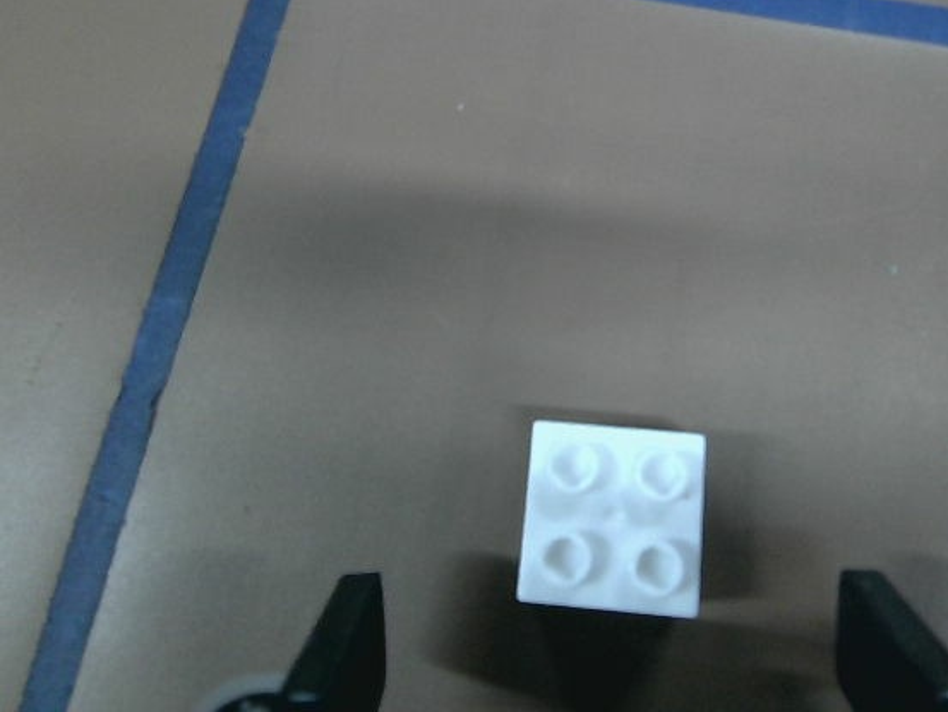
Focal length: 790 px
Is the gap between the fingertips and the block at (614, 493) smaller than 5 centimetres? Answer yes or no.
Yes
